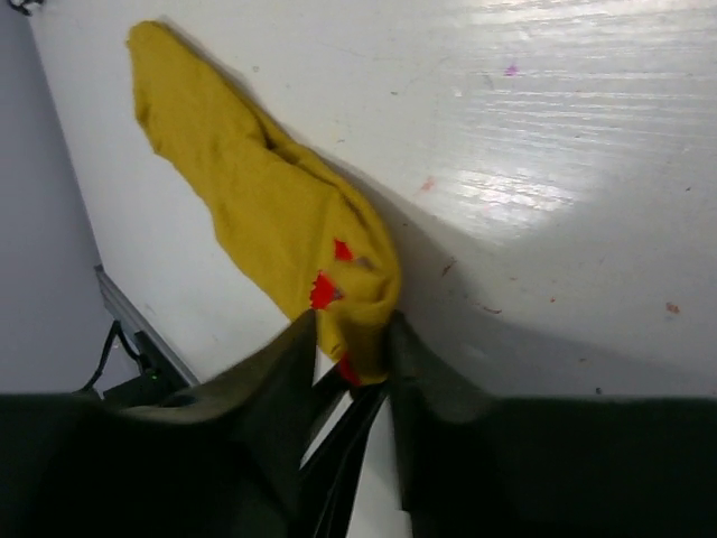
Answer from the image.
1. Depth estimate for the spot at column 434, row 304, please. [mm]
153 millimeters
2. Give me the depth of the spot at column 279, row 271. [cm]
20.1 centimeters
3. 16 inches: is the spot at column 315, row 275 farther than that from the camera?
nope
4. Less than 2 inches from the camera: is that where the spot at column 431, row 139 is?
nope
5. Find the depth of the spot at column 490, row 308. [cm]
13.6 centimeters
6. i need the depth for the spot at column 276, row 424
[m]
0.080 meters
